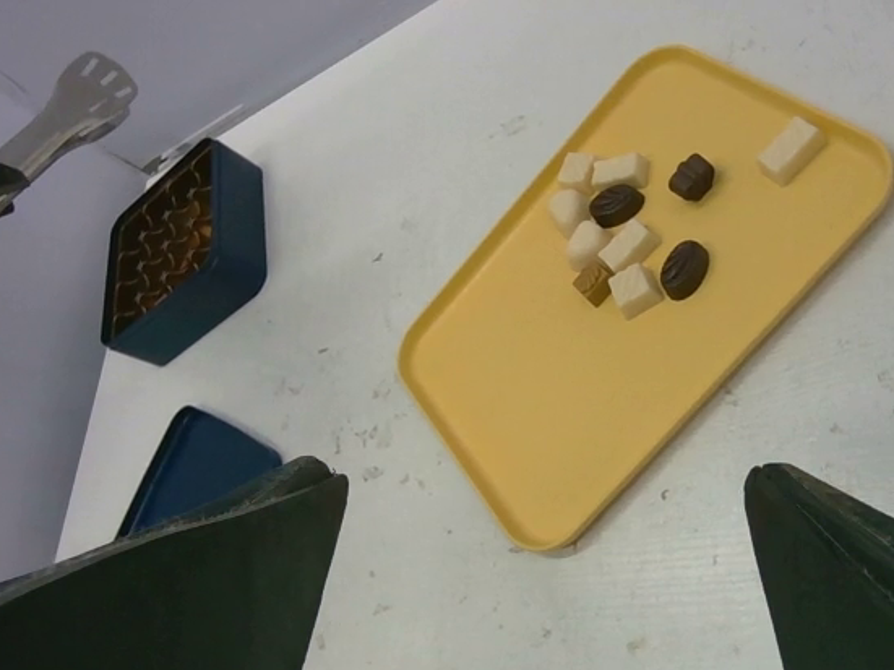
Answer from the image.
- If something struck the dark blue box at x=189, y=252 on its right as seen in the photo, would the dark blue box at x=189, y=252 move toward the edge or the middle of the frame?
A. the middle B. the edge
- B.
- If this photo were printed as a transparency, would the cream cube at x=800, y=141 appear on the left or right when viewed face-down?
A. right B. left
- B.
